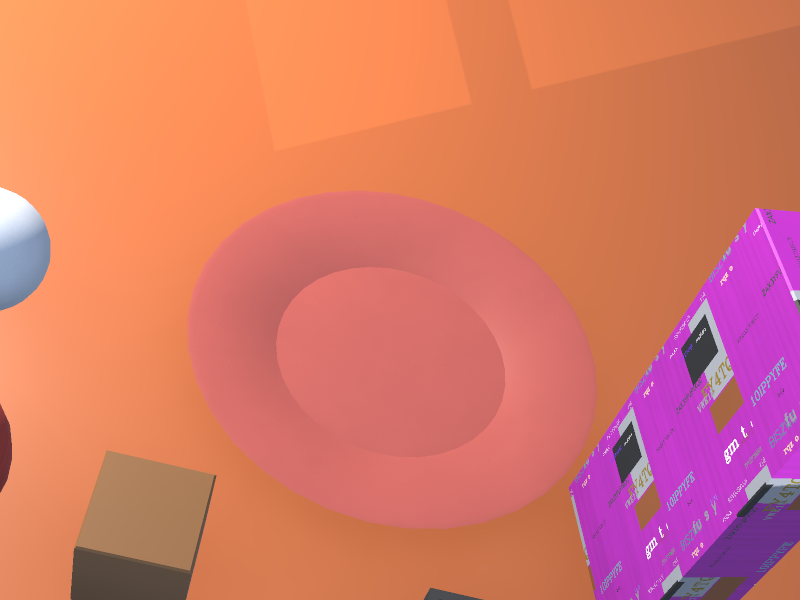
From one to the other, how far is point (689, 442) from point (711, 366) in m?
0.033

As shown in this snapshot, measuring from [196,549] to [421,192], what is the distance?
28.2cm

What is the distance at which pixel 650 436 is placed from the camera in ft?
1.597

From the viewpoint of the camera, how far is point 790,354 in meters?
0.395

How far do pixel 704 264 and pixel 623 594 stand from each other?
249 millimetres

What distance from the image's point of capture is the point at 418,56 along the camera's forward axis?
2.452ft

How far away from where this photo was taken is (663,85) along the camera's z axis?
791mm

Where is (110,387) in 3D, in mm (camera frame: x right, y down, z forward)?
(-131, 40, 539)

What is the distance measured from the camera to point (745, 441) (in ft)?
1.372

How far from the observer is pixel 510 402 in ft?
1.908

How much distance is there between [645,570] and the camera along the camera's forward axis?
48.4cm

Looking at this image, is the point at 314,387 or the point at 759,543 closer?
the point at 759,543

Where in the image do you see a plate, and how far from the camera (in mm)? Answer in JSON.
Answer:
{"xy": [392, 359], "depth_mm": 583}

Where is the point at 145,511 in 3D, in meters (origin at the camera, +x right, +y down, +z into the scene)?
(-0.097, 0.081, 0.455)

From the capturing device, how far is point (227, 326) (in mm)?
561

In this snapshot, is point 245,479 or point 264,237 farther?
point 264,237

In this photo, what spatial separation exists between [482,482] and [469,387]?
59 millimetres

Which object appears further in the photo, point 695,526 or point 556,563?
point 556,563
